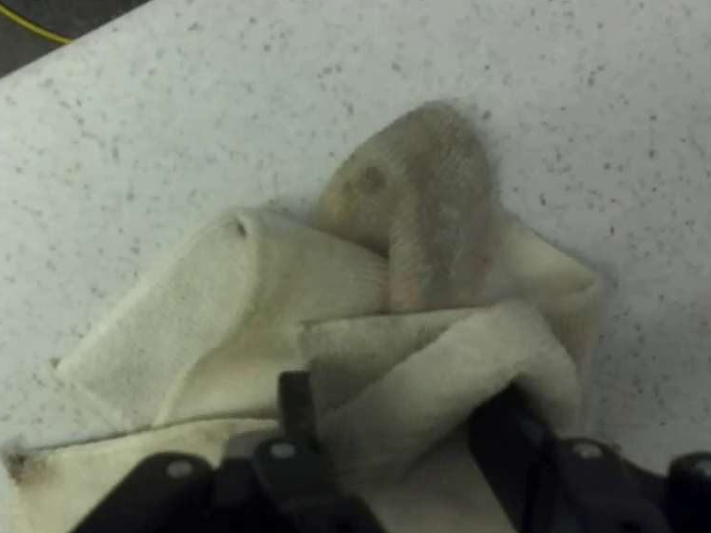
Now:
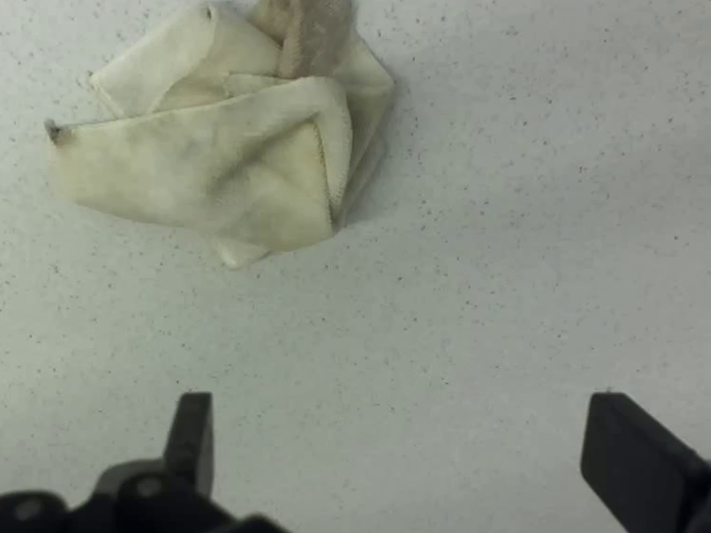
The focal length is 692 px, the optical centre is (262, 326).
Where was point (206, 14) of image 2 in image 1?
[237, 231]
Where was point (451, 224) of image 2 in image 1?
out of view
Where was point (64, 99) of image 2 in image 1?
[18, 411]
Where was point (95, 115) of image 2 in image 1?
[74, 428]
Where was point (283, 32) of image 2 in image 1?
[382, 231]
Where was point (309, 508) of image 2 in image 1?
out of view
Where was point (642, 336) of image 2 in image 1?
out of view
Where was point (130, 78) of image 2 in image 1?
[124, 356]
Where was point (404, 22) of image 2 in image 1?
[583, 173]
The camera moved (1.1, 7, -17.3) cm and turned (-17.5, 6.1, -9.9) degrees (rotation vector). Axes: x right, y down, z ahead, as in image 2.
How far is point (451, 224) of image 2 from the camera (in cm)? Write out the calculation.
Match in image 1: out of view, so can't triangulate
Estimated depth: about 43.2 cm
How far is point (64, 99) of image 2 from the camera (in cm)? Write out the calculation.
Match in image 1: (18, 411)
Lens distortion: small
Without the rotation = (18, 411) rotated by (17.5, -6.1, 9.9) degrees = (-67, 144)
Parallax in x = -67 - 64 = -131 px
Pixels from centre = -67 - 262 = -329 px
Depth = (focal length * move right - pixels from centre * move ahead) / parallax = (692 * 1.1 - (-329) * (-17.3)) / (-131) = (761.2 - 5691.7) / (-131) = -4930.5 / (-131) = 37.6 cm
